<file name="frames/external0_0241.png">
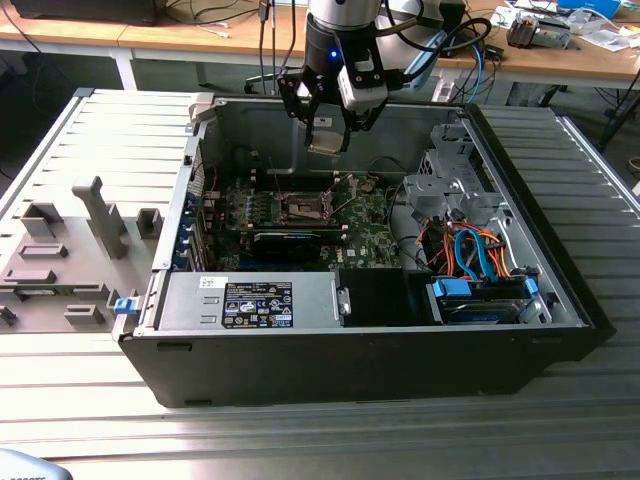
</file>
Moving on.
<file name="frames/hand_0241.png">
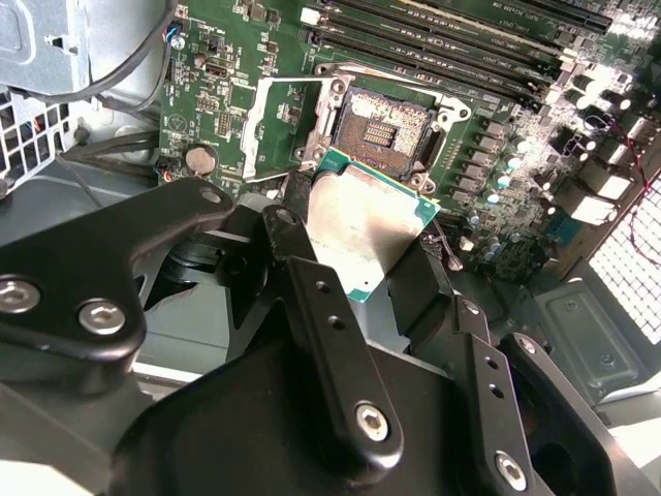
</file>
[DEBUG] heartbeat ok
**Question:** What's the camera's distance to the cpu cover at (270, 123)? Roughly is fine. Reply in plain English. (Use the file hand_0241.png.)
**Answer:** 27 cm or so.

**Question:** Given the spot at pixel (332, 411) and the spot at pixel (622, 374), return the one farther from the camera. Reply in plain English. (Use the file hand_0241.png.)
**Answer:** It would be the spot at pixel (622, 374).

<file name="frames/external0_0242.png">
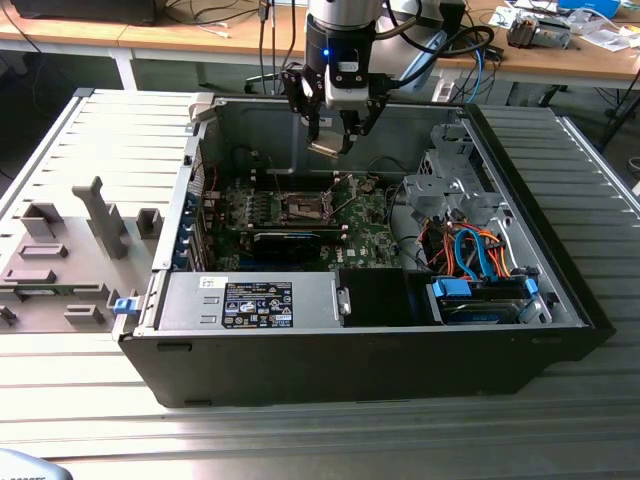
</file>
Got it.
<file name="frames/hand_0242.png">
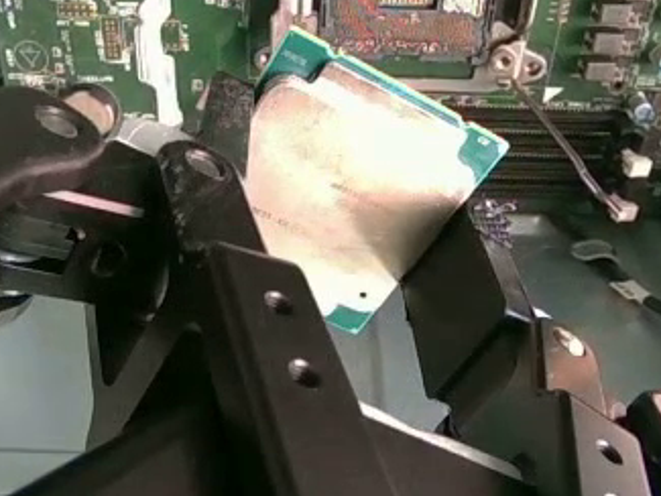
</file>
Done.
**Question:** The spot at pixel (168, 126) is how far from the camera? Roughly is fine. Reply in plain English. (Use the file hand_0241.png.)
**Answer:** Somewhere near 27 cm.

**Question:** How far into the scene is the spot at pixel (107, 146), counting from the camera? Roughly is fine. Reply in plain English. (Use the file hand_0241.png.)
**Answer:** It's about 29 cm away.

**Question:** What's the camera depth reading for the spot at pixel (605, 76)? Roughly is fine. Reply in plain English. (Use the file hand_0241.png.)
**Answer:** About 25 cm from the camera.

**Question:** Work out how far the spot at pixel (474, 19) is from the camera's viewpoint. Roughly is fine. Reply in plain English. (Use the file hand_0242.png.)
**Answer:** Depth: 27 cm.

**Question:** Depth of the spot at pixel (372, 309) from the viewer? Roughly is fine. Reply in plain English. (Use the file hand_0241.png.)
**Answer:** Its depth is about 28 cm.

